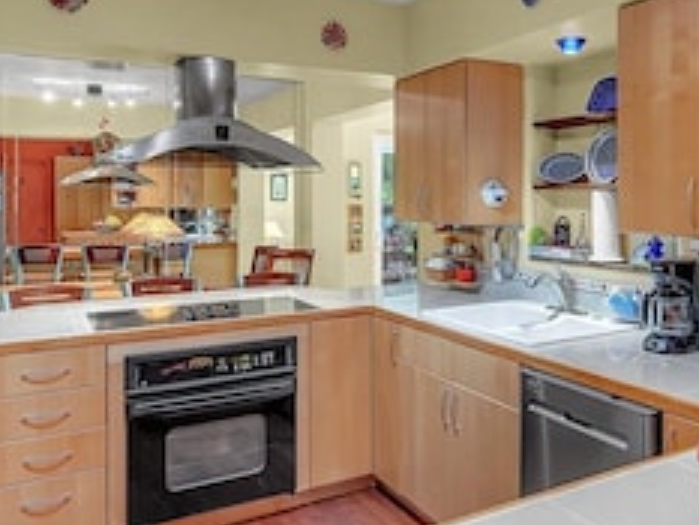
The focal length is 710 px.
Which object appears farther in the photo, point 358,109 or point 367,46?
point 358,109

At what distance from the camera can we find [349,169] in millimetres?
6778

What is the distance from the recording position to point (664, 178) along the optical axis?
7.28ft

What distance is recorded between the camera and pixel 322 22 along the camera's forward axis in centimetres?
374

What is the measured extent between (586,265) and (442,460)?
1033 mm

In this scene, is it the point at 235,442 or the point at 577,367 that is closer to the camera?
the point at 577,367

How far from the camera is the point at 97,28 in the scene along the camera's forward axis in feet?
11.1

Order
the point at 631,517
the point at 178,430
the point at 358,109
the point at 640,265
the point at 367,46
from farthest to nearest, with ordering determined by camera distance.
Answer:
the point at 358,109 → the point at 367,46 → the point at 178,430 → the point at 640,265 → the point at 631,517

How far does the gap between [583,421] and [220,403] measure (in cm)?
162

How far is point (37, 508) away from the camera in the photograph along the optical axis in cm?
304

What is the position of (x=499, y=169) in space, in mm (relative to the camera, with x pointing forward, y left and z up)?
(3375, -767, 466)

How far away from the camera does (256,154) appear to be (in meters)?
3.58

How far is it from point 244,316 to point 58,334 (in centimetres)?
69

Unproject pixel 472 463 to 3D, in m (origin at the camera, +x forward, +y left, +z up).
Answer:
(2.75, -0.51, -0.75)

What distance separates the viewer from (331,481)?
3469 millimetres

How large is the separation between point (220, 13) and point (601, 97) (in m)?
1.89

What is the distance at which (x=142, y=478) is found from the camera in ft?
10.3

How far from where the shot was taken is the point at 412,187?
3891mm

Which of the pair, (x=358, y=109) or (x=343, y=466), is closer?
(x=343, y=466)

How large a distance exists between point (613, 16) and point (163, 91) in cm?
392

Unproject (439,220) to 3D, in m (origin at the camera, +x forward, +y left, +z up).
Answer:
(3.66, -0.51, 0.23)

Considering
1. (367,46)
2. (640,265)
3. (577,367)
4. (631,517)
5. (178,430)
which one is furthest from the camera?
(367,46)

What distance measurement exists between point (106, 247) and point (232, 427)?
305 cm
